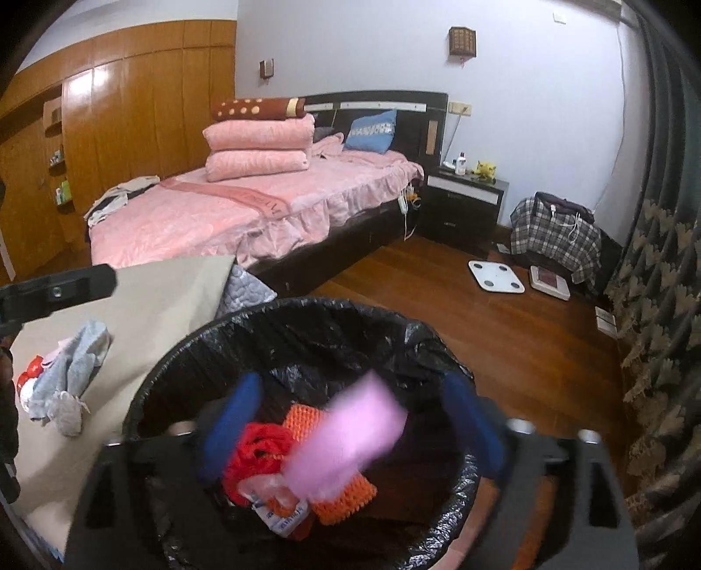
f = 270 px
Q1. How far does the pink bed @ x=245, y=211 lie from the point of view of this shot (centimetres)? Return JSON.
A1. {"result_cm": 86.2}

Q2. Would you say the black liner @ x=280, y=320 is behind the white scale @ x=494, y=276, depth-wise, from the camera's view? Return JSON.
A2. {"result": false}

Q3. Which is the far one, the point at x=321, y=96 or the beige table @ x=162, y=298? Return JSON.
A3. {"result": "point at x=321, y=96"}

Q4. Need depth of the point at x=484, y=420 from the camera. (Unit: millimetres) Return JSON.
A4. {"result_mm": 77}

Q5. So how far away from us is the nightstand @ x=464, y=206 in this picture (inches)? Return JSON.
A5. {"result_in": 56.9}

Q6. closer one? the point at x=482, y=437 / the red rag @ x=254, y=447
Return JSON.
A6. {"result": "point at x=482, y=437"}

